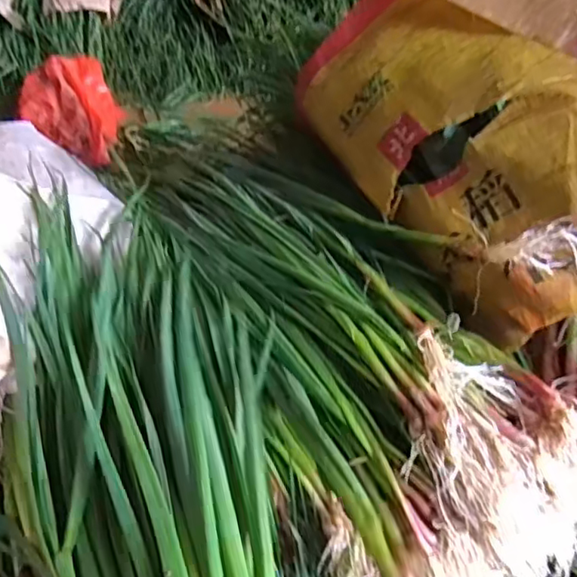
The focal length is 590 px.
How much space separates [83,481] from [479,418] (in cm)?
31.4

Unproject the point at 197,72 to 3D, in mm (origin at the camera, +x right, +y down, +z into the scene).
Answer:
(-293, -694, 1911)

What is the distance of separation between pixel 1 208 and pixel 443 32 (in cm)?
52.6

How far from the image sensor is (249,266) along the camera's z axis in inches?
25.32

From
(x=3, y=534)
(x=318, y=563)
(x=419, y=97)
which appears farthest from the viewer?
(x=419, y=97)

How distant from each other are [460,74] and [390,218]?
16.7 cm

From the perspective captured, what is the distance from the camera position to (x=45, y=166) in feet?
2.401

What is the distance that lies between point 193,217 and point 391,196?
0.240 meters

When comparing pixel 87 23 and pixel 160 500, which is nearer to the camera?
pixel 160 500

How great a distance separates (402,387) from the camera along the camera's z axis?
20.27 inches

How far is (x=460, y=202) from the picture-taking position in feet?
1.983

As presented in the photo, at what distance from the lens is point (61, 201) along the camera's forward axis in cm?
69.3

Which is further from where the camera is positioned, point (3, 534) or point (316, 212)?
point (316, 212)

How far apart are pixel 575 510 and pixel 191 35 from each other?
1.781m

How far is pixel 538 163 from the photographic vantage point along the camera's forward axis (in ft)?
1.807

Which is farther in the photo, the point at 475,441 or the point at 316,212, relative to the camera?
the point at 316,212

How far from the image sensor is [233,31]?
1845 millimetres

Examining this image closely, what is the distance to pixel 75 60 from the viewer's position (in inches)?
64.32

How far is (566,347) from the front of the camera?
1.782 feet

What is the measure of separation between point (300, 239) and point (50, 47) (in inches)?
58.86

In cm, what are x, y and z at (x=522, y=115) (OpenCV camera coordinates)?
(22.7, -16.8, 57.7)

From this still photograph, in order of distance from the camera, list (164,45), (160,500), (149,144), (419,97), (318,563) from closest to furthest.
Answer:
(160,500), (318,563), (419,97), (149,144), (164,45)

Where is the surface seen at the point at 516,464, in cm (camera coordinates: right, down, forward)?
(18.0, 13.9, 46.9)
